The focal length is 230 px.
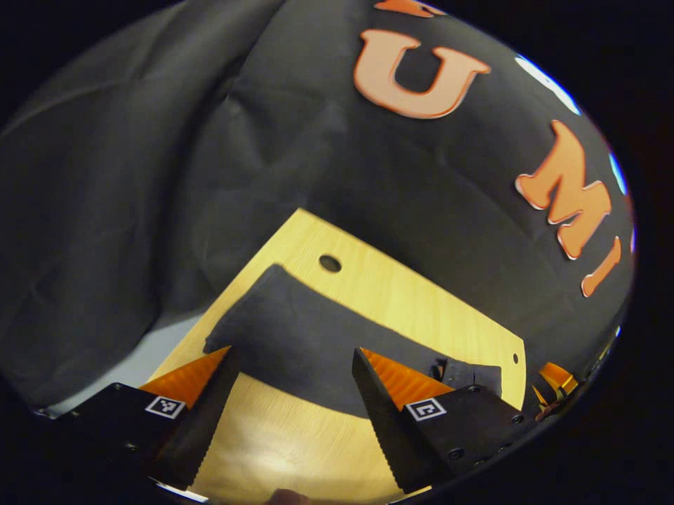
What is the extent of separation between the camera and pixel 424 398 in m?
0.078

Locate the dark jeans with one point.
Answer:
[305, 344]

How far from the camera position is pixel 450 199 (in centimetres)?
48.3

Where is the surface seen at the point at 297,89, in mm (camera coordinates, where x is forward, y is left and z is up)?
(401, 71, 450)

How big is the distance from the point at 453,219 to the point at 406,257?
7.29 inches

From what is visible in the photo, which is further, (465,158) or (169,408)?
(465,158)

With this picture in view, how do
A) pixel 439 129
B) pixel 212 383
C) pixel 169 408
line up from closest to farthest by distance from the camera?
pixel 169 408
pixel 212 383
pixel 439 129

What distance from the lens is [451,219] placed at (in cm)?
51.1

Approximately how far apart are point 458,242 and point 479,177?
0.202 metres

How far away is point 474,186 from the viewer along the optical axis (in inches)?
17.37

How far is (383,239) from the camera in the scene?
614 millimetres

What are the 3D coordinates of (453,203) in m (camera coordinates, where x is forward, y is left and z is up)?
(0.485, -0.288, 0.135)

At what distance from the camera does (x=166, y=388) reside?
0.207 ft

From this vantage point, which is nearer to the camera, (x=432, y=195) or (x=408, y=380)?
(x=408, y=380)

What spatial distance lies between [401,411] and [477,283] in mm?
649

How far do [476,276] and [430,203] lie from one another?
0.944ft

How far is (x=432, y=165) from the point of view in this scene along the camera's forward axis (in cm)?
44.8

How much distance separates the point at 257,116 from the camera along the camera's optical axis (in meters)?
0.452
